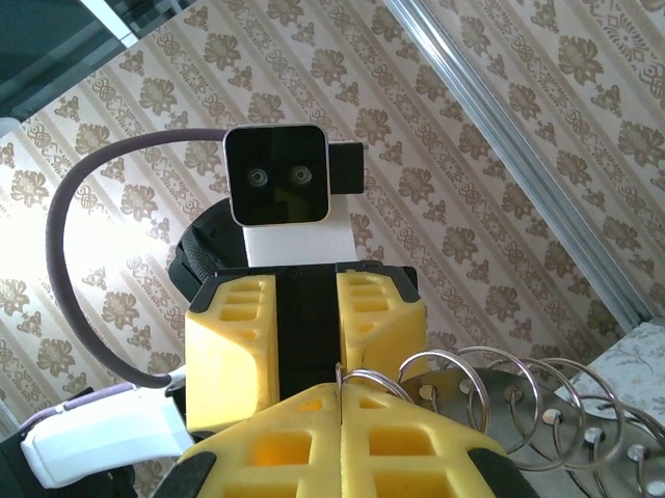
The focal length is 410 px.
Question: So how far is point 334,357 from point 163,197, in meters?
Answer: They're about 0.653 meters apart.

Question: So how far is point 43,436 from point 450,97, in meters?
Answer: They're about 0.760 meters apart.

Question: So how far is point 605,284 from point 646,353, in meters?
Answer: They're about 0.149 meters apart.

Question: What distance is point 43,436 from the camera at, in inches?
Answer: Roughly 13.1 inches from the viewpoint.

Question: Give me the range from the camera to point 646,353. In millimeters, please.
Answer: Its depth is about 625 millimeters.

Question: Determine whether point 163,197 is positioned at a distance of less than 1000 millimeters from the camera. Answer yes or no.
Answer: Yes.

